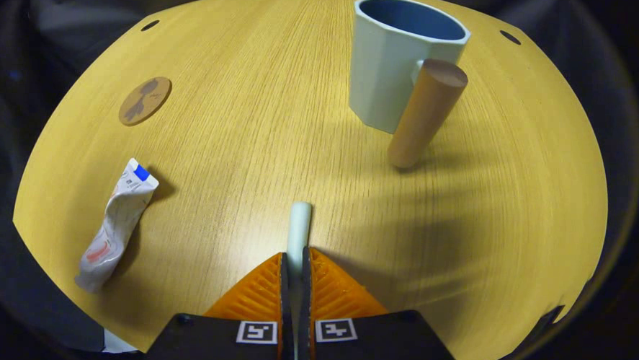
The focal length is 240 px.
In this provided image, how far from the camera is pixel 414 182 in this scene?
166 millimetres

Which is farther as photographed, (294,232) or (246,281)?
(294,232)

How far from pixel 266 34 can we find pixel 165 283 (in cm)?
34.4

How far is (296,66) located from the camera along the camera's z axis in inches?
8.52

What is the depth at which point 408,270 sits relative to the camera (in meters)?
0.142

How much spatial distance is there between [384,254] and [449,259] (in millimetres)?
53

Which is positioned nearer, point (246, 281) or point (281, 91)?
point (246, 281)

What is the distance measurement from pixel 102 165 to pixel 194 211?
0.159m

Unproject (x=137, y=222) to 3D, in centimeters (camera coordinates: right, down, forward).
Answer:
(-16.2, 4.8, 15.8)

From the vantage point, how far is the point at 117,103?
0.704ft

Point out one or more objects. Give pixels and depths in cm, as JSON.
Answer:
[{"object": "cup", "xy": [395, 58], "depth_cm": 11.1}, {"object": "pale green toothbrush", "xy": [298, 229], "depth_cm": 15.0}, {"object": "toothpaste", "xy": [114, 226], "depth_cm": 13.6}, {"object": "coaster", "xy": [145, 101], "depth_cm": 20.6}]

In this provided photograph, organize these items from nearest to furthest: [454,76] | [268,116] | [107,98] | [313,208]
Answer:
1. [454,76]
2. [313,208]
3. [268,116]
4. [107,98]

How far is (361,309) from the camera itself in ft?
0.288

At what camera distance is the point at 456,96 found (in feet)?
0.270

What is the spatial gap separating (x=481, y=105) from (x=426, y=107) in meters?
0.165

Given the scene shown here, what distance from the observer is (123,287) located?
13.2 centimetres

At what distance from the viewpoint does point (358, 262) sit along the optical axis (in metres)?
0.146

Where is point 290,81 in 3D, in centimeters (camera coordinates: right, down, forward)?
(-2.7, -10.9, 20.8)
